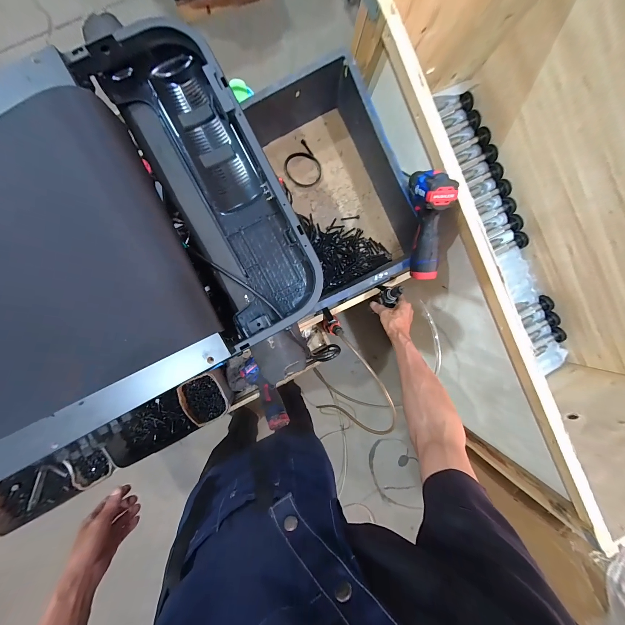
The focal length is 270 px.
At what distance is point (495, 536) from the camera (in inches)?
9.66

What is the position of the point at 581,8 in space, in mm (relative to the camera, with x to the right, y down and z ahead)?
(676, -764, 669)

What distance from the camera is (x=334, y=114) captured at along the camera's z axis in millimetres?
713

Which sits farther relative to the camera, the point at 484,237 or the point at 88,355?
the point at 88,355

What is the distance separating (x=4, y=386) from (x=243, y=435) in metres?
0.612

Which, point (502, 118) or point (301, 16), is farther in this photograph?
point (301, 16)

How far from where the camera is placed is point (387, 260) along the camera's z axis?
0.753 m

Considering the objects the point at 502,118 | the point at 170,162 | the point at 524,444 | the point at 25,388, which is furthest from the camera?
the point at 502,118

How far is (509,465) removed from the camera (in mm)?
825

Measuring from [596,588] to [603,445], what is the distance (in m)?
0.364

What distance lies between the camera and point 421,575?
0.725ft

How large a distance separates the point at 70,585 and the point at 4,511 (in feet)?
1.638

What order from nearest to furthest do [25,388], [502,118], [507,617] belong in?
[507,617], [25,388], [502,118]

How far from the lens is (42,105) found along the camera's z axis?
0.369m

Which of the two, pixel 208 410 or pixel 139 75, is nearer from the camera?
pixel 139 75

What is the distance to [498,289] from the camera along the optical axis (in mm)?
528

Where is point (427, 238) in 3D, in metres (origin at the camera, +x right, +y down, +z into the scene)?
(0.232, -0.148, 0.534)

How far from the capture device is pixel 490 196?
40.86 inches

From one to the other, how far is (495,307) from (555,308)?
87.8cm

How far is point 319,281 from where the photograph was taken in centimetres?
42.5

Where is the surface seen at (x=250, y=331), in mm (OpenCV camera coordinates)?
(-103, 31, 439)

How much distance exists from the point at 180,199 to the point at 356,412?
4.046 feet

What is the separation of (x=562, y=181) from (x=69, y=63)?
129.5 centimetres
